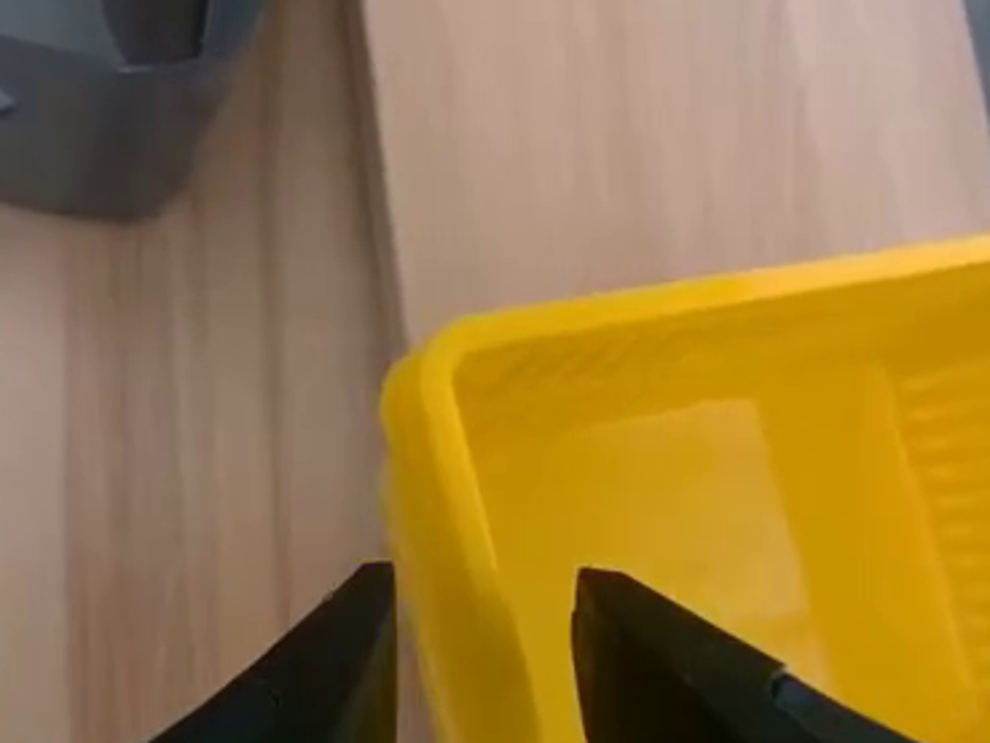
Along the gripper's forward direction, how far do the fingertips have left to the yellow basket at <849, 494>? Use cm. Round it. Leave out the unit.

8

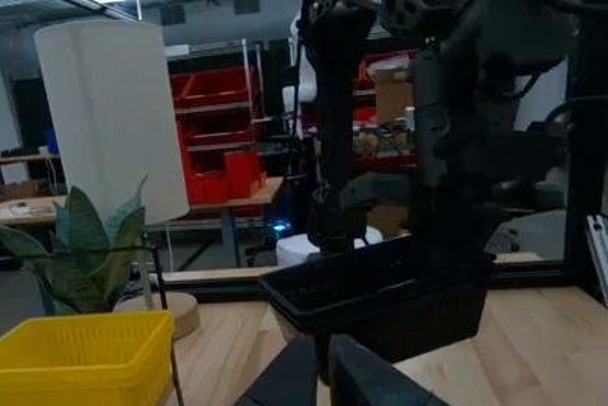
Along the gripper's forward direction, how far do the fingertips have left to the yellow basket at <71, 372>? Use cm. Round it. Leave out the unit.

23

